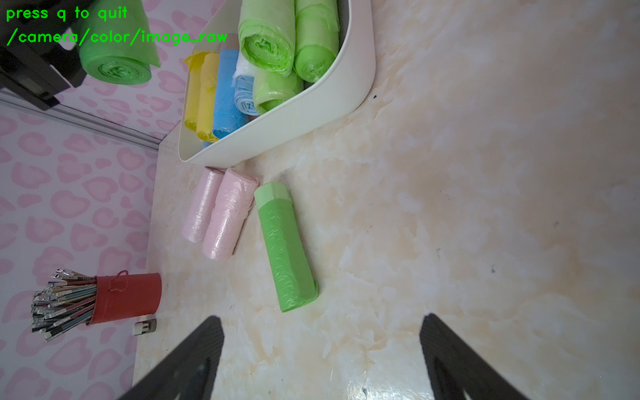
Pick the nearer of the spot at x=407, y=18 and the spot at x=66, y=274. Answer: The spot at x=407, y=18
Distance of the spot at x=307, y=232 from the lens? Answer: About 11.5 inches
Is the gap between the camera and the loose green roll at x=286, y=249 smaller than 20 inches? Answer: Yes
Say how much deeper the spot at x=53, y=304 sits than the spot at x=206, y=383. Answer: About 12.6 inches
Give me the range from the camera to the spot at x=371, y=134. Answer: About 10.1 inches
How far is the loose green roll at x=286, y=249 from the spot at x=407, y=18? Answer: About 11.1 inches
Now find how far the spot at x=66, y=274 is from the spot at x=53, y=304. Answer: About 2.6 inches
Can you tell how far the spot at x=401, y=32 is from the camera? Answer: About 10.0 inches
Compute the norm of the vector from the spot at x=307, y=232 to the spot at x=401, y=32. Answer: About 9.7 inches
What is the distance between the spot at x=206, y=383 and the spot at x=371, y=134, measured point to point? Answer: About 9.6 inches
